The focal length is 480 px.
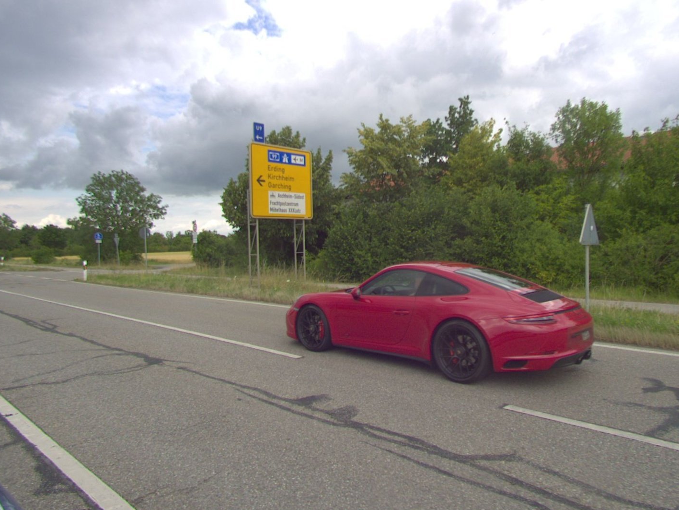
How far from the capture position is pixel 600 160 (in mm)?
20088

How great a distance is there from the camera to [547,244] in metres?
15.6

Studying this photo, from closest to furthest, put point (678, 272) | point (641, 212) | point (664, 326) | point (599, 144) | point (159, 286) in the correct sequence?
point (664, 326) < point (678, 272) < point (641, 212) < point (159, 286) < point (599, 144)

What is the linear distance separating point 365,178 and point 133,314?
1491 centimetres

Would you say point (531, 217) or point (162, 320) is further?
point (531, 217)

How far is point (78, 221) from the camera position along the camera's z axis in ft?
142

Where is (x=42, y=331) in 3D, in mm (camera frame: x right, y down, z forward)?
(-5345, 1348, 8990)

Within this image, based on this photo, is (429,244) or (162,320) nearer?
(162,320)

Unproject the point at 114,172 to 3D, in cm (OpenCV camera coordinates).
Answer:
(-2085, -747, 4573)

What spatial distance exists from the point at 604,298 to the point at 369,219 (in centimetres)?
1703

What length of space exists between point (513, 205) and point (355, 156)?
29.4 ft

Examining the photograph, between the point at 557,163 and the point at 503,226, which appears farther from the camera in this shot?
the point at 557,163

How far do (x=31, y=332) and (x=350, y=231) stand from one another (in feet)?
45.5

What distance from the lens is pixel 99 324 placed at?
989 centimetres

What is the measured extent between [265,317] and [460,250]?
33.3 ft

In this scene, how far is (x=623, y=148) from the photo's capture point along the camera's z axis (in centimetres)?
2027

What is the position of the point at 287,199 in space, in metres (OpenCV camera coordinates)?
(-1.76, -1.86, 16.64)

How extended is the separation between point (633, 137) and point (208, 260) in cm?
2762

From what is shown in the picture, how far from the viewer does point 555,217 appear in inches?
772

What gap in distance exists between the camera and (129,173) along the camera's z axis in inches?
1794

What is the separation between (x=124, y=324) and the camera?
32.0 ft

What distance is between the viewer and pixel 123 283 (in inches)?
825

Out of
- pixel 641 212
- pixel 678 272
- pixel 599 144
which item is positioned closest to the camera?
pixel 678 272
